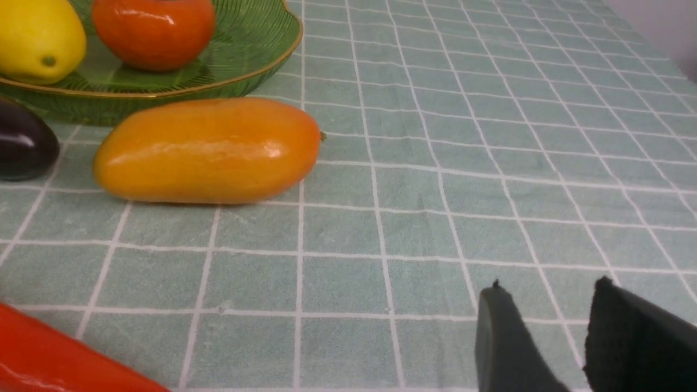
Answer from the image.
Query: Figure out whether point [10, 309] or point [360, 312] is nearer the camera.
Result: Point [10, 309].
Query: Identify the one closer to the camera: point [661, 357] or point [36, 230].
Result: Point [661, 357].
Query: Say whether point [51, 318] is located less than 10 cm from the camera that shot this. True or false?
Result: False.
Query: I want to know how far point [399, 283] is from the mango located at [206, 149]. In centimeters, please.
Result: Approx. 12.4 cm.
Query: The mango located at [206, 149]: less than 60 cm from camera? True or false?
Result: True.
Query: distance camera point [102, 113]
In centimeters, please.
Result: Approx. 31.0 cm.
Query: How far away from the viewer does point [399, 283] sit? In centimeters, please.
Result: Approx. 26.8 cm.
